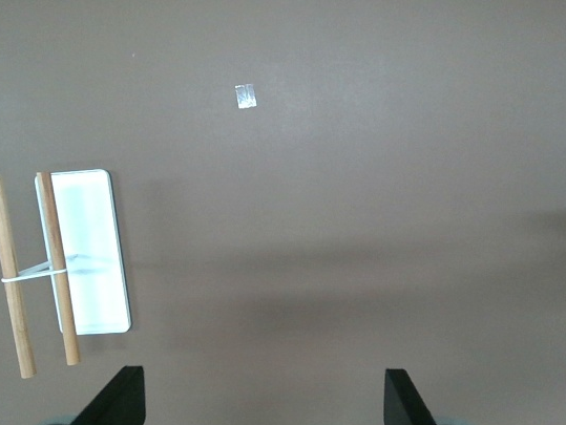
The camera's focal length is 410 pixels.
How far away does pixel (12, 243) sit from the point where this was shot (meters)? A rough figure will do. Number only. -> 0.47
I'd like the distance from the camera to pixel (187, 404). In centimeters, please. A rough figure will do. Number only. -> 62
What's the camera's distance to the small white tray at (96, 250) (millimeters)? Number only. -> 593
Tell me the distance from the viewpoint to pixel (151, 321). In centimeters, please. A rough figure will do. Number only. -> 60
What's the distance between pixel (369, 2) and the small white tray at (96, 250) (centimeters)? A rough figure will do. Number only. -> 51
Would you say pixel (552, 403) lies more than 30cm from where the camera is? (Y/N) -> Y
